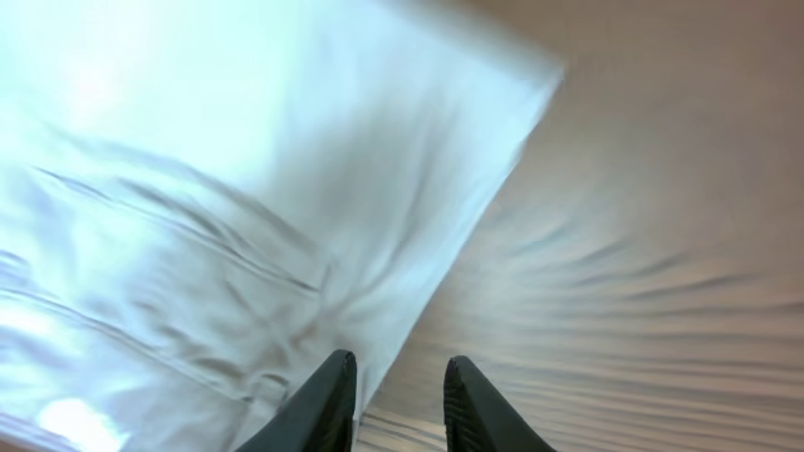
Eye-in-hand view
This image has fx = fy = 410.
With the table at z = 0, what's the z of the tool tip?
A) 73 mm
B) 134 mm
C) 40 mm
B
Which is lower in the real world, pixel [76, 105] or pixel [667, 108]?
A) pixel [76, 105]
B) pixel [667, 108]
B
